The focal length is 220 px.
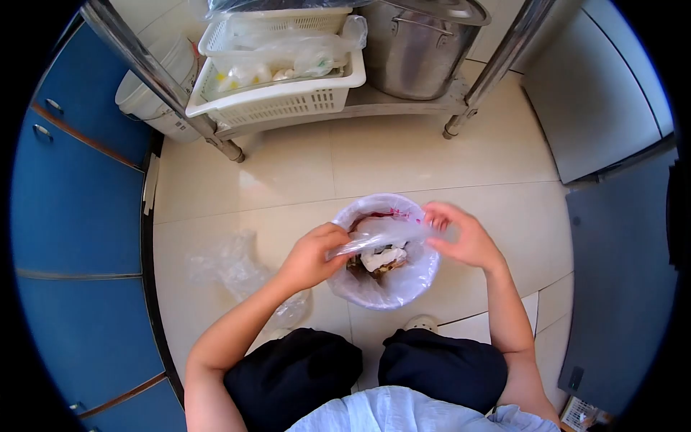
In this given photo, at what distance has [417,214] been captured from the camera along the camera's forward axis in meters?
0.41

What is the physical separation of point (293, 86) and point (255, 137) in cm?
39.4

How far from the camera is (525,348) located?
0.22 m

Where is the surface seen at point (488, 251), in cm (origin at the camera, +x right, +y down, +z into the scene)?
(20.2, 5.3, 27.1)

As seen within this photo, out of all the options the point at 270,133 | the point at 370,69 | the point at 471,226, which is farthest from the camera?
the point at 270,133

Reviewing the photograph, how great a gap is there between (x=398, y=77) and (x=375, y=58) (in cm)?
7.0

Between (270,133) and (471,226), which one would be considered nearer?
(471,226)

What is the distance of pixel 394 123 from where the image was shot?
665 mm

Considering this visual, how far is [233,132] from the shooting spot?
46.9 cm

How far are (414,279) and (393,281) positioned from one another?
0.156ft

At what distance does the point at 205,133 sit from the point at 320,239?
0.41 m

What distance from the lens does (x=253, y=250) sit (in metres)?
0.59

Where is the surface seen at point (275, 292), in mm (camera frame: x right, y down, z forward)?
(-102, 108, 284)

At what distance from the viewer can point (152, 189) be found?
603 millimetres

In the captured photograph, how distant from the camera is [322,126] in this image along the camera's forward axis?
65.1cm

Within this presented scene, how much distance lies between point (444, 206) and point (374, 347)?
18.39 inches

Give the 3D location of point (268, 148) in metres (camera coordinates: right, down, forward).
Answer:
(-0.264, -0.219, 0.668)

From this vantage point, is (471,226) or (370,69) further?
(370,69)

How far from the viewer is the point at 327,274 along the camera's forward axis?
31.2 cm

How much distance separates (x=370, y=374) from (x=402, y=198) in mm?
520

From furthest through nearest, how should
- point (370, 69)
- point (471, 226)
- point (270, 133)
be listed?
point (270, 133) → point (370, 69) → point (471, 226)

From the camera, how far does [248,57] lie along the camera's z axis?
0.964 ft
